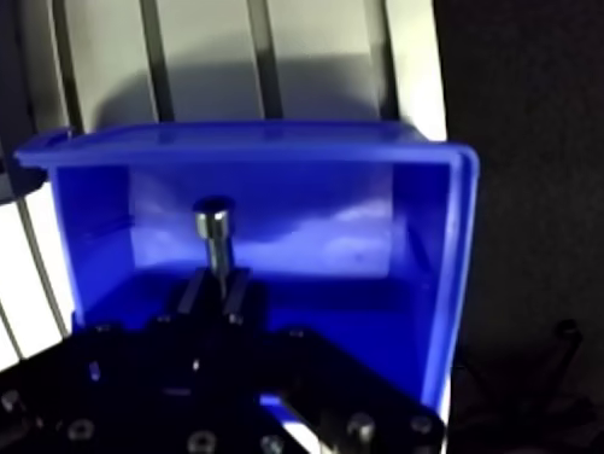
pixel (428, 304) compared to pixel (341, 103), nearer ... pixel (428, 304)
nearer the camera, pixel (481, 237) or pixel (5, 283) ... pixel (5, 283)
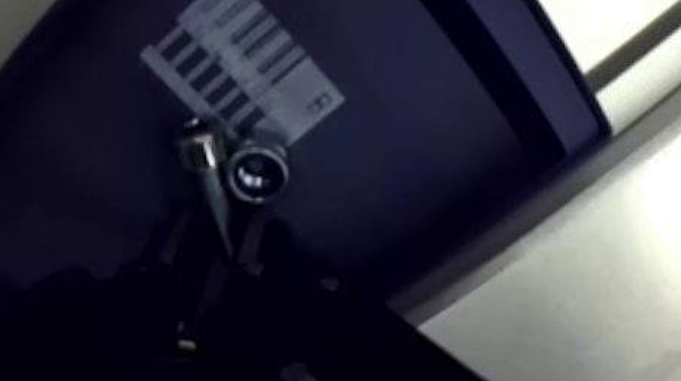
pixel (26, 3) compared to pixel (23, 197), nearer ... pixel (26, 3)
nearer the camera, pixel (247, 20) or pixel (63, 232) ... pixel (247, 20)
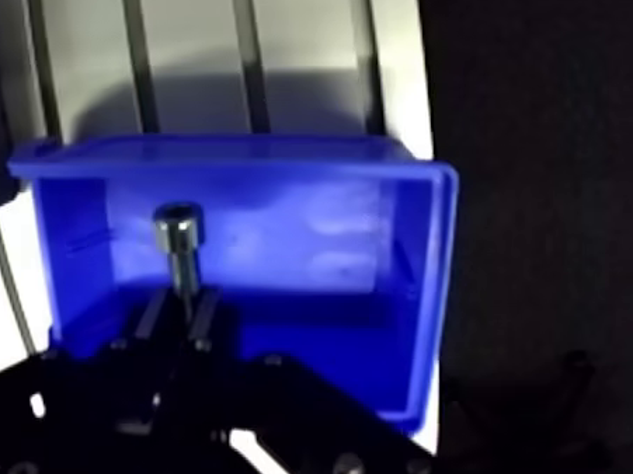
pixel (395, 342) compared to pixel (604, 342), nearer ... pixel (395, 342)
nearer the camera, pixel (476, 442) or pixel (160, 393) ... pixel (160, 393)
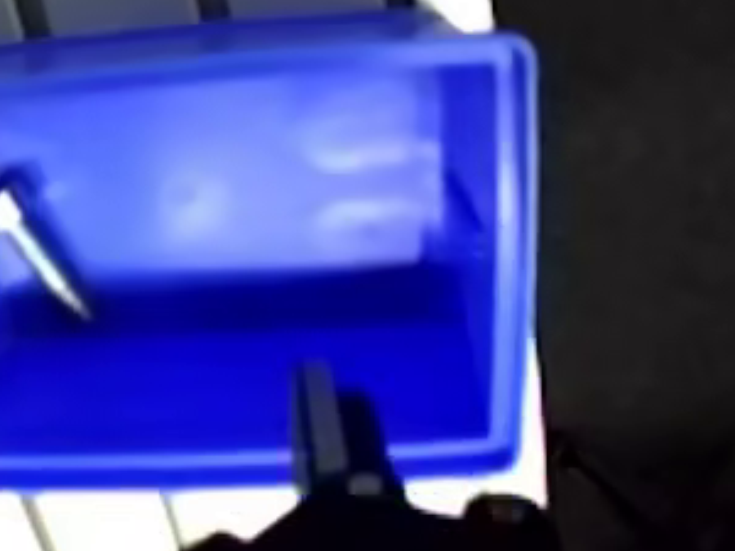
pixel (403, 378) compared to pixel (603, 265), nearer ... pixel (403, 378)
nearer the camera, pixel (471, 334) or pixel (674, 194) ... pixel (471, 334)
